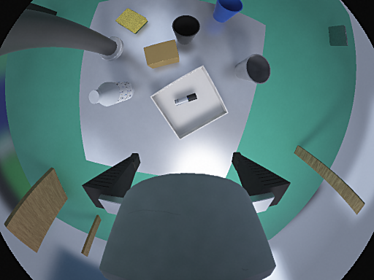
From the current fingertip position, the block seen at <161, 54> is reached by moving 6.3 centimetres left, 15.5 centimetres up and 24.5 centimetres forward.
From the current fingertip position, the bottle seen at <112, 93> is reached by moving 17.3 centimetres left, 6.2 centimetres up and 16.7 centimetres forward.
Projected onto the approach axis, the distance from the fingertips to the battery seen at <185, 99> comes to 29.3 centimetres.
